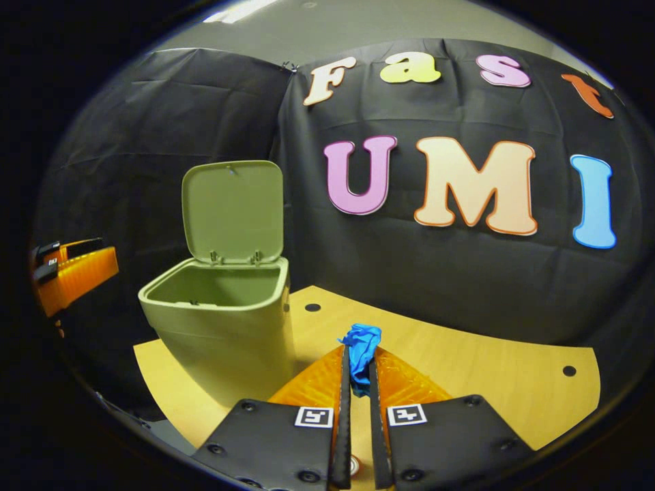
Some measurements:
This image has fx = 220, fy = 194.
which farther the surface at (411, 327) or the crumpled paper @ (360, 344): the surface at (411, 327)
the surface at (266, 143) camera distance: 1.03m
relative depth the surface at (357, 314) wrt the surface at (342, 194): -0.10m
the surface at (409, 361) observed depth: 0.42m
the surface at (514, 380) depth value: 0.27m
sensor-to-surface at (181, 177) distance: 0.88m
